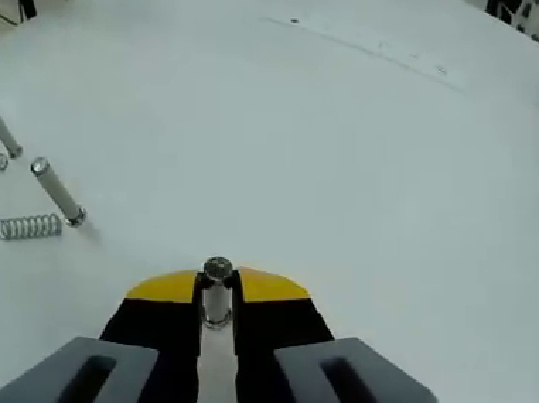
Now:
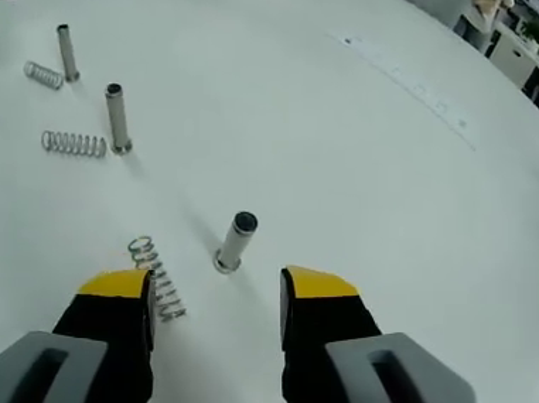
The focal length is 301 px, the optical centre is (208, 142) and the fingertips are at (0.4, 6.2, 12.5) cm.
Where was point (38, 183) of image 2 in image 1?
[6, 276]
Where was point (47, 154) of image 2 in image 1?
[6, 244]
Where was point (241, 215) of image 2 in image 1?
[211, 263]
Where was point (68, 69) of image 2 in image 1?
[9, 146]
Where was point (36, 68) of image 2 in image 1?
out of view
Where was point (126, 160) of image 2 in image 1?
[83, 229]
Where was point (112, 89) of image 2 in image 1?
[38, 167]
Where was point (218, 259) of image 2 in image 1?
[207, 318]
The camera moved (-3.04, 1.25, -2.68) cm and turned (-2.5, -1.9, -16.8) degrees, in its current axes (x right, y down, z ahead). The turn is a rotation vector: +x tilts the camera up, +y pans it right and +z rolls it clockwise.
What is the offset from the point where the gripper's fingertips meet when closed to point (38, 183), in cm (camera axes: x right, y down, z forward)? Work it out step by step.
Same point in image 1: (6, 276)
Lens distortion: too large to triangulate
Depth ≈ 19.2 cm
Right of the camera ≈ -12.3 cm
Down from the camera ≈ 3.0 cm
Offset = (right, down, depth) − fingertips = (-12.3, 3.0, 19.2) − (0.4, 6.2, 12.5) = (-12.7, -3.2, 6.7) cm
Between the fingers? no
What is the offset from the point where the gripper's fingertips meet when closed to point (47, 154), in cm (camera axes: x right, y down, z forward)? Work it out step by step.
Same point in image 1: (6, 244)
Lens distortion: too large to triangulate
Depth ≈ 21.0 cm
Right of the camera ≈ -12.5 cm
Down from the camera ≈ 1.0 cm
Offset = (right, down, depth) − fingertips = (-12.5, 1.0, 21.0) − (0.4, 6.2, 12.5) = (-12.9, -5.2, 8.5) cm
Between the fingers? no
